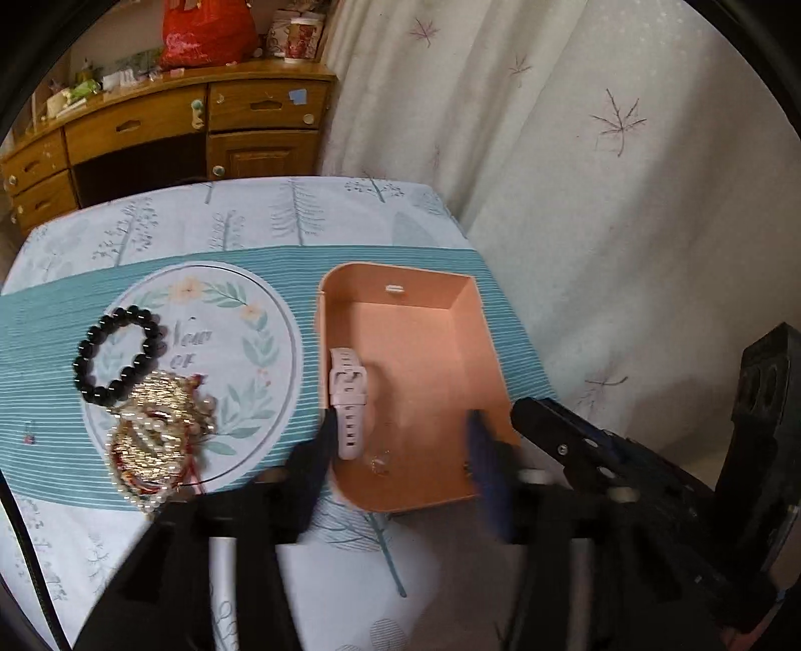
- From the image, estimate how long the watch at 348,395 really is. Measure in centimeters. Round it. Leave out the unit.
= 7
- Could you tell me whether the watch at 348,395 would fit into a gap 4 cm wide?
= yes
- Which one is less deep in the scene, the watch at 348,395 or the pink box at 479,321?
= watch
